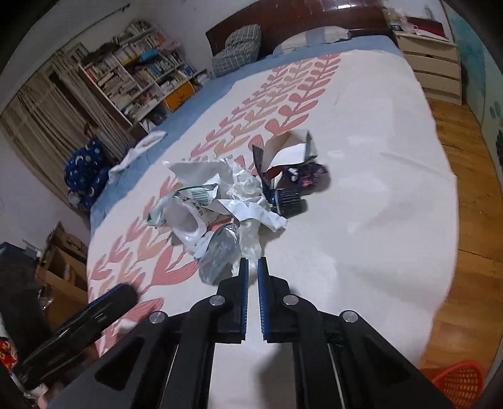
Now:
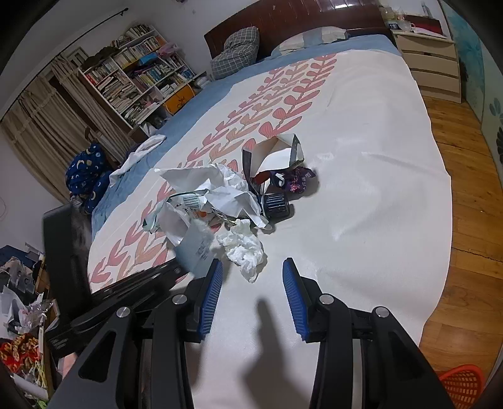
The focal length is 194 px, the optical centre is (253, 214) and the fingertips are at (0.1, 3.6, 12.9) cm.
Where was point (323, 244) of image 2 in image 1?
[338, 240]
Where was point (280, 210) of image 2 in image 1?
[294, 205]
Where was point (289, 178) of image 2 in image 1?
[302, 173]
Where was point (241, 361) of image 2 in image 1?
[257, 359]
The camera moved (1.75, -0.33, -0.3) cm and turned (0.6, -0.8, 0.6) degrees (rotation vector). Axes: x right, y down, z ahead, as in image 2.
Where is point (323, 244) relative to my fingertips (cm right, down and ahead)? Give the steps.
Match in image 1: (338, 240)
Lens distortion: too large to triangulate
Estimated depth ≈ 17.9 cm
Right of the camera ≈ 6.9 cm
Down from the camera ≈ 2.9 cm
From the fingertips = (right, down, depth) − fingertips = (6.9, 2.9, 17.9) − (0.1, 3.6, 12.9) = (6.8, -0.7, 5.0) cm
Would the fingertips close on that exact spot? no
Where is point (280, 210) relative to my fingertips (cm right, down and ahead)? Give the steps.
Match in image 1: (294, 205)
Lens distortion: small
Without the rotation = (294, 205) rotated by (-0.6, 0.8, -0.6) degrees = (297, 207)
Parallax in x = 297 − 280 = 17 px
Pixels from centre = 297 − 253 = 44 px
Depth = (focal length × move right − pixels from centre × move ahead) ÷ parallax = (194 × 1.75 − 44 × (-0.3)) ÷ 17 = (339.5 − (-13.2)) ÷ 17 = 352.7 ÷ 17 = 20.7 cm
Right of the camera = (x − centre x) × depth ÷ focal length = (280 − 253) × 20.7 ÷ 194 = 2.9 cm
Down from the camera = (y − centre y) × depth ÷ focal length = (210 − 214) × 20.7 ÷ 194 = -0.4 cm
From the fingertips = (right, down, depth) − fingertips = (2.9, -0.4, 20.7) − (0.1, 3.6, 12.9) = (2.8, -4.0, 7.8) cm
Would the fingertips close on that exact spot? no
